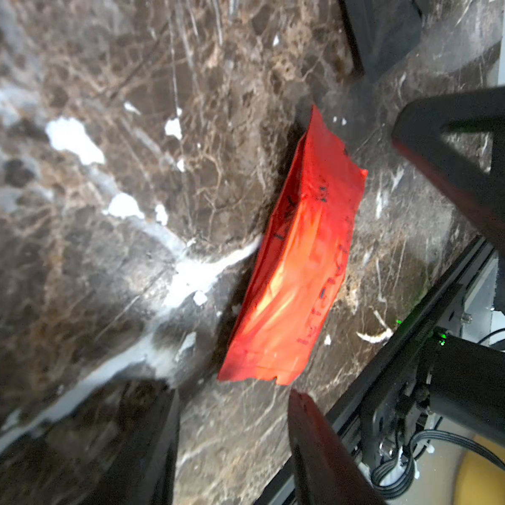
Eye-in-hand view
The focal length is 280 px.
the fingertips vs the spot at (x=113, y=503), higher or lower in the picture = Higher.
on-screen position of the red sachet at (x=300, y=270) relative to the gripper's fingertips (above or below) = Above.
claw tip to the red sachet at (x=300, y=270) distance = 0.05 m.
